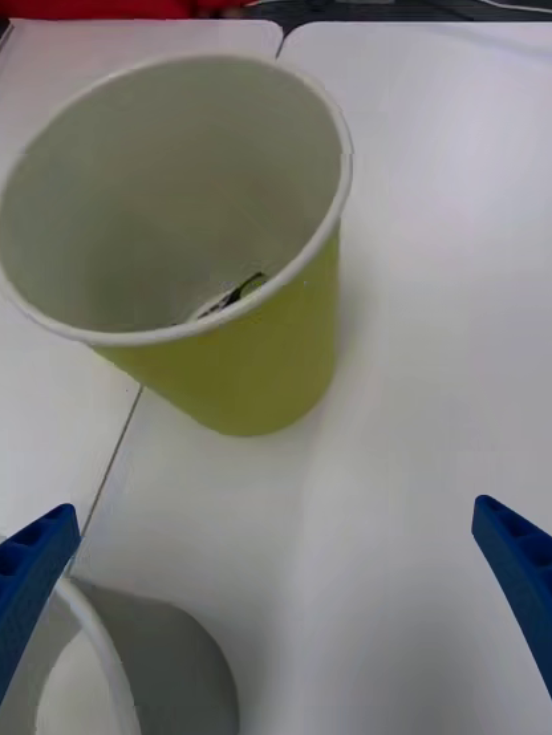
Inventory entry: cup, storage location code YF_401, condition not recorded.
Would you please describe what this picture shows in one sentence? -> A yellow-green cup with a small dark and light item inside stands on a white surface, with part of a grey cup at the lower left and blue gripper fingers at both sides.
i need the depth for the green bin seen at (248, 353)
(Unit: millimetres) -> Approx. 278 mm.
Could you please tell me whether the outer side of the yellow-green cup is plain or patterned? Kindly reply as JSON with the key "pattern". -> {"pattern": "plain"}
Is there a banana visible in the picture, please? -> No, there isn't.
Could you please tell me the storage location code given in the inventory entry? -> YF_401
